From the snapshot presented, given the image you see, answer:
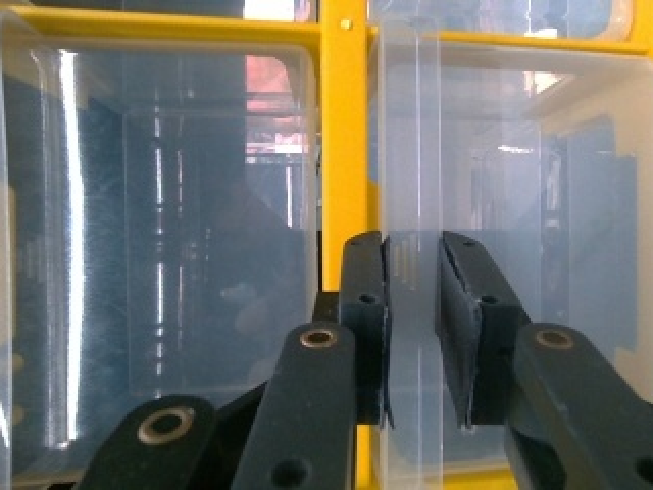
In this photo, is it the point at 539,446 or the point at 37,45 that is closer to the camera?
the point at 539,446

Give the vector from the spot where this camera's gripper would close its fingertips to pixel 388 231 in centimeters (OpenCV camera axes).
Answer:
(-0.6, -1.0, -1.7)

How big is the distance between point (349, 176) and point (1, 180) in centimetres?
8.1

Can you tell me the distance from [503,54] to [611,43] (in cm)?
2.8

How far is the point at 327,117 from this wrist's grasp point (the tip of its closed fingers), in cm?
4.4

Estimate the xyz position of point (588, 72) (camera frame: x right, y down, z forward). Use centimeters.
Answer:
(6.9, -4.5, 11.0)

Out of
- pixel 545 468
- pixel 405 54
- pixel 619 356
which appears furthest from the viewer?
pixel 619 356

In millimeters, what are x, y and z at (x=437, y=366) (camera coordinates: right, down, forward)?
(23, 25, 91)

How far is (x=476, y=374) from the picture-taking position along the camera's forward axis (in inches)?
2.99

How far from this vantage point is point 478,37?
10.1 centimetres

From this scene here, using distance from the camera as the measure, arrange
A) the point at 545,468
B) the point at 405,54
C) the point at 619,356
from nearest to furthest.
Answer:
1. the point at 545,468
2. the point at 405,54
3. the point at 619,356

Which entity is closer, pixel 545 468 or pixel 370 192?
pixel 545 468

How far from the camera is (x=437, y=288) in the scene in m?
0.09

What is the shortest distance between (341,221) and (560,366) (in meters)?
0.05

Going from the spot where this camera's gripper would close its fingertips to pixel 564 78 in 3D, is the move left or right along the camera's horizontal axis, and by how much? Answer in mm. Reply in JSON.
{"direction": "right", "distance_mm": 45}

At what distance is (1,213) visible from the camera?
0.11 metres

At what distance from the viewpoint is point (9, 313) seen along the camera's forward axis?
0.365 feet

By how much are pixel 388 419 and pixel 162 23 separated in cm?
10.2

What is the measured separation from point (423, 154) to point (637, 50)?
7.0 cm

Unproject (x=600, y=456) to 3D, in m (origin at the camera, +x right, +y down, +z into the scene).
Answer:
(0.031, 0.024, 0.047)

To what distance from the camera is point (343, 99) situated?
10.6 cm

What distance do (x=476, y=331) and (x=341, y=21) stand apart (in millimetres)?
82

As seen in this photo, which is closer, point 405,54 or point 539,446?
point 539,446

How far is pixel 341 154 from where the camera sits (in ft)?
0.33

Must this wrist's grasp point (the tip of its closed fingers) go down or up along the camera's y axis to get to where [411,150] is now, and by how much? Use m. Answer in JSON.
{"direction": "up", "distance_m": 0.028}

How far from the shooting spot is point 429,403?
0.09 m

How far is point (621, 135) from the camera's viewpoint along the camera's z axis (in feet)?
0.37
